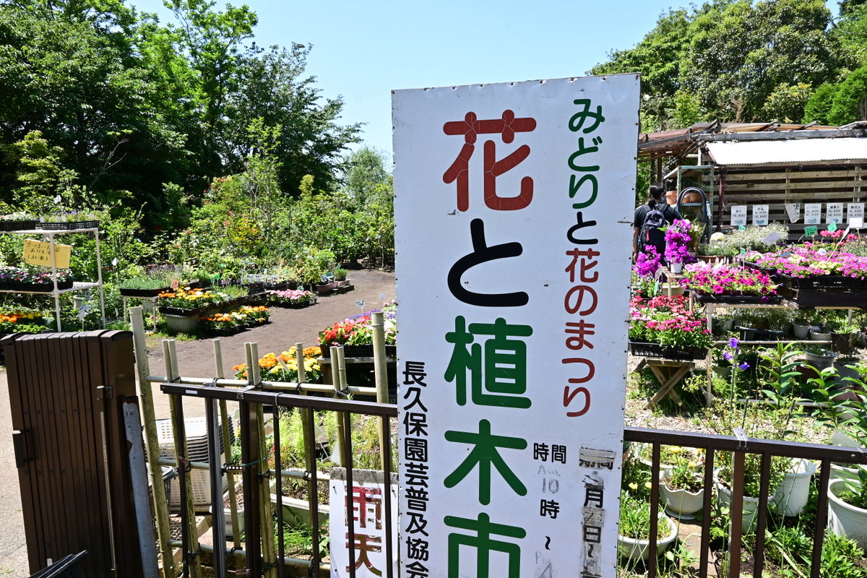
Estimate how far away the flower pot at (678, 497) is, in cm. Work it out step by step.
Edge pixels: (673, 468), (673, 516)
Actual size ≈ 28.7 cm
Size in pixels = 516 - 468 = 48 px
Focal length ≈ 550 px
Distance = focal length * actual size / size in pixels = 550 * 28.7 / 48 = 328.9 cm
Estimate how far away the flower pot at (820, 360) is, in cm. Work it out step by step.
Edge pixels: (805, 355), (835, 357)
Actual size ≈ 27.2 cm
Size in pixels = sqrt((835 - 805)^2 + (357 - 355)^2) = 30 px
Distance = focal length * actual size / size in pixels = 550 * 27.2 / 30 = 498.7 cm
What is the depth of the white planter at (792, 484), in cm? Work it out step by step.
Edge pixels: (800, 458), (786, 516)
Actual size ≈ 32.7 cm
Size in pixels = sqrt((800 - 786)^2 + (516 - 458)^2) = 60 px
Distance = focal length * actual size / size in pixels = 550 * 32.7 / 60 = 299.8 cm
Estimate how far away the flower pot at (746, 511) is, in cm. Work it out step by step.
Edge pixels: (717, 483), (753, 530)
Actual size ≈ 32.4 cm
Size in pixels = sqrt((753 - 717)^2 + (530 - 483)^2) = 59 px
Distance = focal length * actual size / size in pixels = 550 * 32.4 / 59 = 302.0 cm
